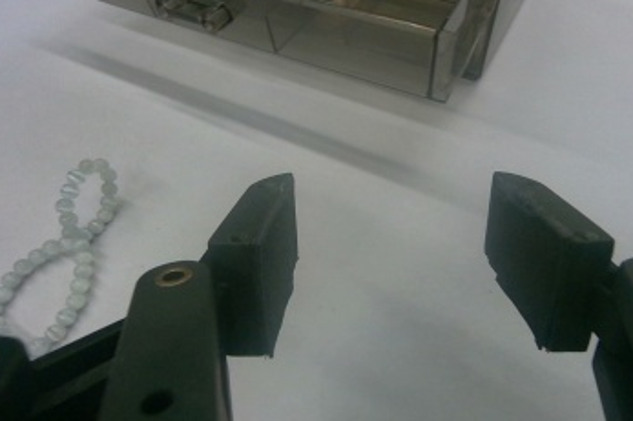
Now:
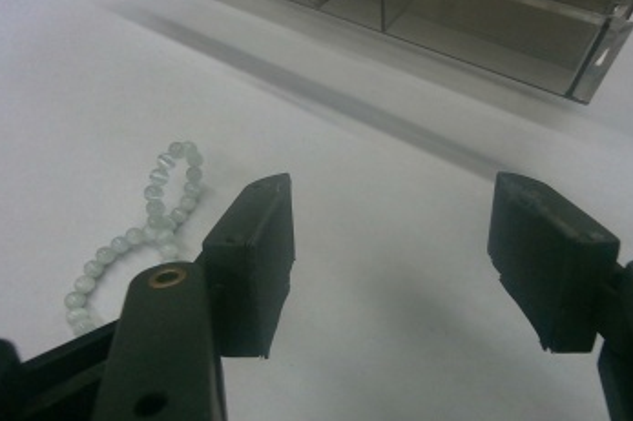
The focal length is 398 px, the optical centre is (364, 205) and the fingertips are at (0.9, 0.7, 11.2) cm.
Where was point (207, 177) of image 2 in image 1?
[124, 191]
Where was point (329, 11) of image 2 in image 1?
[229, 38]
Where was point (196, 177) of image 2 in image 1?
[111, 191]
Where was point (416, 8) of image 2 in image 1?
[314, 33]
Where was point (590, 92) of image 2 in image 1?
[446, 92]
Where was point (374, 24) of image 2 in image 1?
[268, 47]
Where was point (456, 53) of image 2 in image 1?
[338, 68]
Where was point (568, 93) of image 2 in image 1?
[428, 95]
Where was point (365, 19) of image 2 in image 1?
[260, 43]
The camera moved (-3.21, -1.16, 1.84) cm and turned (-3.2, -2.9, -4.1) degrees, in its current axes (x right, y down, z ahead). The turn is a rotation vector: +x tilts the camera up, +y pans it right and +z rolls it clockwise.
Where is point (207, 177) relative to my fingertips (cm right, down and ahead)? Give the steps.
In image 1: (124, 191)
Lens distortion: small
With the camera's turn undone = (124, 191) rotated by (3.2, 2.9, 4.1) degrees = (152, 153)
Shift in x = 152 - 207 = -55 px
Pixels from centre = 152 - 364 = -212 px
Depth = (focal length * move right - pixels from centre * move ahead) / shift = (398 * (-3.21) - (-212) * 1.84) / (-55) = (-1277.58 - (-390.08)) / (-55) = -887.5 / (-55) = 16.1 cm
Right of the camera = (x - centre x) * depth / focal length = (207 - 364) * 16.1 / 398 = -6.4 cm
Down from the camera = (y - centre y) * depth / focal length = (177 - 205) * 16.1 / 398 = -1.1 cm
Offset = (right, down, depth) - fingertips = (-6.4, -1.1, 16.1) - (0.9, 0.7, 11.2) = (-7.3, -1.8, 4.9) cm
Is that point where the fingertips would close? no
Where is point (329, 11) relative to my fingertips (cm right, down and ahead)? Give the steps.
In image 1: (229, 38)
Lens distortion: small
With the camera's turn undone = (229, 38) rotated by (3.2, 2.9, 4.1) degrees = (261, 5)
Shift in x = 261 - 329 = -68 px
Pixels from centre = 261 - 364 = -103 px
Depth = (focal length * move right - pixels from centre * move ahead) / shift = (398 * (-3.21) - (-103) * 1.84) / (-68) = (-1277.58 - (-189.52)) / (-68) = -1088.06 / (-68) = 16.0 cm
Right of the camera = (x - centre x) * depth / focal length = (329 - 364) * 16.0 / 398 = -1.4 cm
Down from the camera = (y - centre y) * depth / focal length = (11 - 205) * 16.0 / 398 = -7.8 cm
Offset = (right, down, depth) - fingertips = (-1.4, -7.8, 16.0) - (0.9, 0.7, 11.2) = (-2.3, -8.5, 4.8) cm
Is that point where the fingertips would close? no
